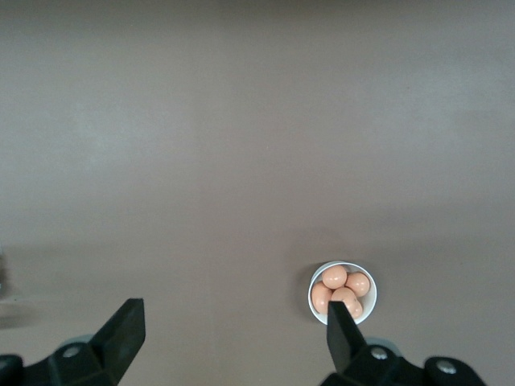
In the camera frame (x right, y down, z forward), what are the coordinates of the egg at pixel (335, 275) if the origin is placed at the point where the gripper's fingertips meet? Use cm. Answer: (13.7, 7.6, 35.5)
